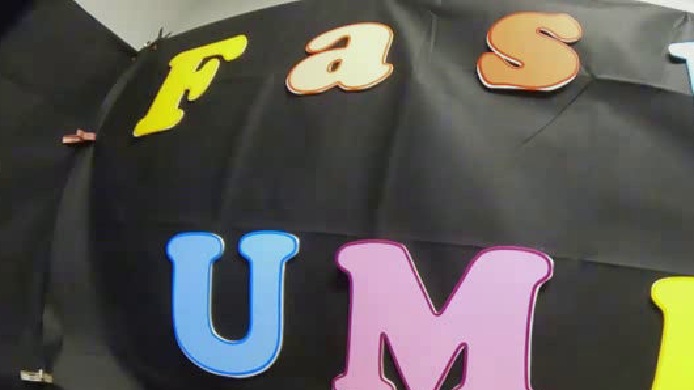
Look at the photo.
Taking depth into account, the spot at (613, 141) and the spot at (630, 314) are 339 millimeters apart.
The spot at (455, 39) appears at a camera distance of 815 millimeters.
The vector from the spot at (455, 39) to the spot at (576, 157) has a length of 394 millimeters.
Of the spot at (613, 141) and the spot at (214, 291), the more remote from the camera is the spot at (214, 291).
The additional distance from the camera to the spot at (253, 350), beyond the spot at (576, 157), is 137 millimeters.
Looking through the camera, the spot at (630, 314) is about 495 millimeters away.
